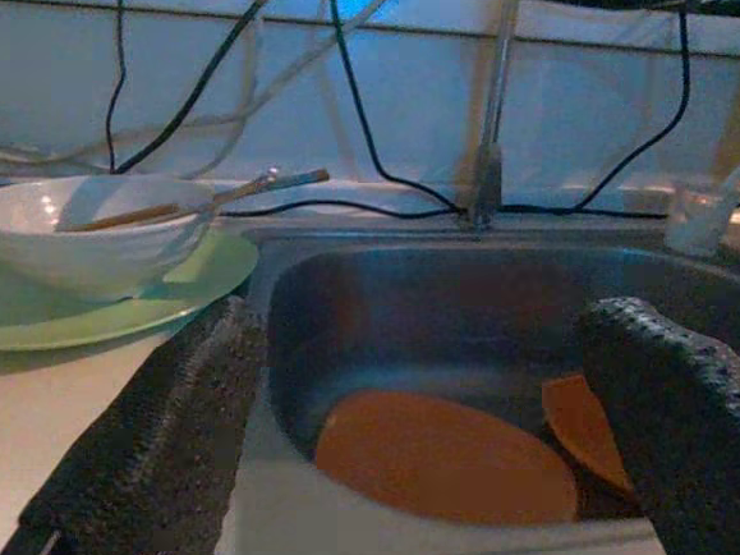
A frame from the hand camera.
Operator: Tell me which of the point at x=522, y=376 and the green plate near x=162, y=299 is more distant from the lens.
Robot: point at x=522, y=376
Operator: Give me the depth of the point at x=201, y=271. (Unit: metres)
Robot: 0.412
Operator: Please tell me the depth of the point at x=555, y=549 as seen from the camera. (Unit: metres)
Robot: 0.199
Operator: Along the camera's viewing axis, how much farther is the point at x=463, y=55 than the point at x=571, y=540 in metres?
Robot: 0.338
